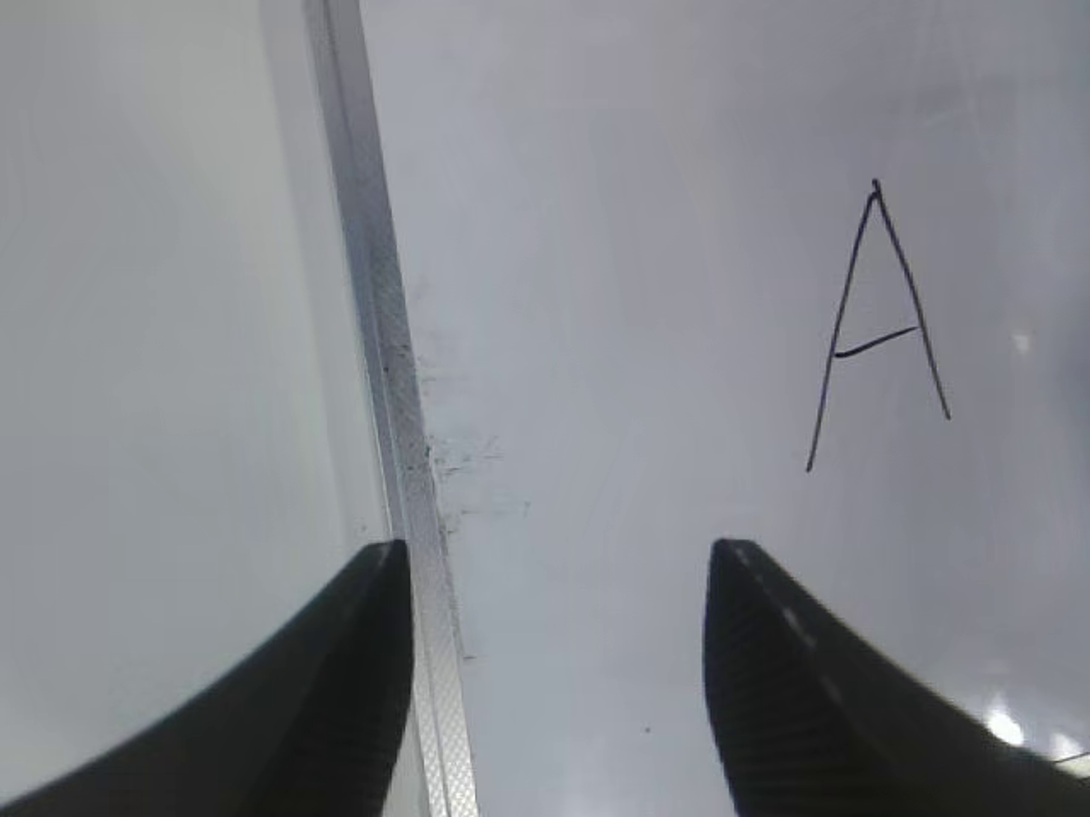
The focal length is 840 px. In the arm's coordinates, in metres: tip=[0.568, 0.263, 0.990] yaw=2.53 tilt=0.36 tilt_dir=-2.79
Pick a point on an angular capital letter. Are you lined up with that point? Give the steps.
Angular capital letter: at (877, 325)
Where the gripper would land: (451, 443)
Gap right in the image ≈ 0.162 m
Gap up in the image ≈ 0.043 m
Image right, in the arm's axes = (cos(yaw), sin(yaw)) = (cos(2.53), sin(2.53)) = (-0.819, 0.574)
Image up, in the arm's axes = (-sin(yaw), cos(yaw)) = (-0.574, -0.819)
Move = gap right * image right + gap up * image up = 0.162 * (-0.819, 0.574) + 0.043 * (-0.574, -0.819) = (-0.157, 0.058) m
Goal = tip + move = (0.568, 0.263) + (-0.157, 0.058) = (0.411, 0.321) m
Distance to move = sqrt((-0.157)^2 + 0.058^2) = 0.167 m
Lined up (within 0.02 m)? 0.167 >= 0.02, so no
